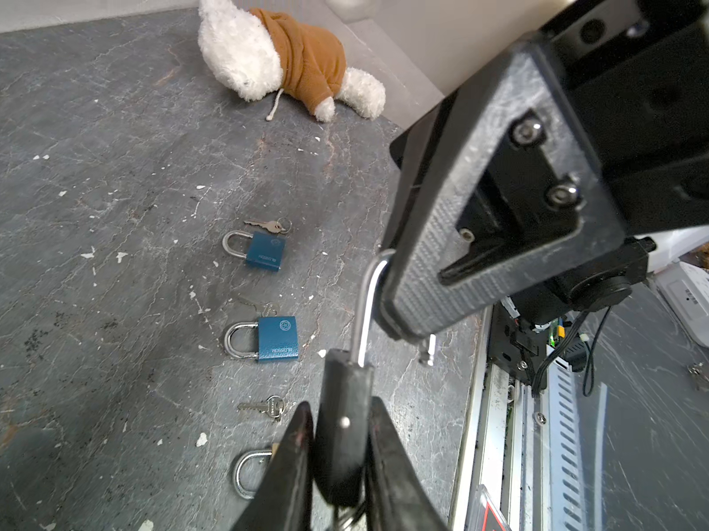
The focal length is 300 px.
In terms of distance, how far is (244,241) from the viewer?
0.32 metres

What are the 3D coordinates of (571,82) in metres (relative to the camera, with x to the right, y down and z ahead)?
(0.066, -0.052, 0.092)

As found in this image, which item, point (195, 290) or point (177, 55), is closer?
point (195, 290)

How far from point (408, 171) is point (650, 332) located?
0.60 metres

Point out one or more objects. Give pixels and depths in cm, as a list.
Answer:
- silver steel shackle (364, 317): 7.7 cm
- dark grey stone-look floor (52, 275): 23.3 cm

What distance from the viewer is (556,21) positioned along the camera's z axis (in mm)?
92

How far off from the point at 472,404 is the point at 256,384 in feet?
0.71

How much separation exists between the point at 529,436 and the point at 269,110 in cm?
52.3

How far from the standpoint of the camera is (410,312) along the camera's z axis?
77mm

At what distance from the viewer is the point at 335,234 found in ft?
1.22

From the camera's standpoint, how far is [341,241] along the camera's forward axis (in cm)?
36.9

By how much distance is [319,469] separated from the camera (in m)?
0.07

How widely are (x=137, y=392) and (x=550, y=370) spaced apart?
427 mm

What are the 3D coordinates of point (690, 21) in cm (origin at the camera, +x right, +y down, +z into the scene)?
(8.2, -5.6, 7.4)

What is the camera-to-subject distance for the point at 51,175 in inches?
10.86

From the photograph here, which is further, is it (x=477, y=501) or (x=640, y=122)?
(x=477, y=501)

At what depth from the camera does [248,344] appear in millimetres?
263

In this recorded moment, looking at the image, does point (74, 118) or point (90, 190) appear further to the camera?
point (74, 118)
